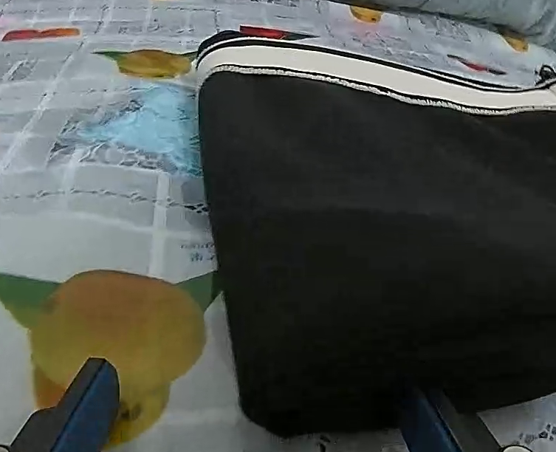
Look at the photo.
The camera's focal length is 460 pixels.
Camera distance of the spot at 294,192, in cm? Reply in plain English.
The camera sees the spot at 294,192 at a depth of 15.5 cm.
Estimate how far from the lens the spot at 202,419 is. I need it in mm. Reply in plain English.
The distance from the camera to the spot at 202,419 is 116 mm.
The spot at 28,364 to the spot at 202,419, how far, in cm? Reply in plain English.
Measured point to point, the spot at 28,364 and the spot at 202,419 are 5.5 cm apart.
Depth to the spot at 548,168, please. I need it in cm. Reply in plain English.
The z-distance from the camera to the spot at 548,168 is 20.1 cm.
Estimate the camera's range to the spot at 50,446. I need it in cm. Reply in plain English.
The distance from the camera to the spot at 50,446 is 7.2 cm.
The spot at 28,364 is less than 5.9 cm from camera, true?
no
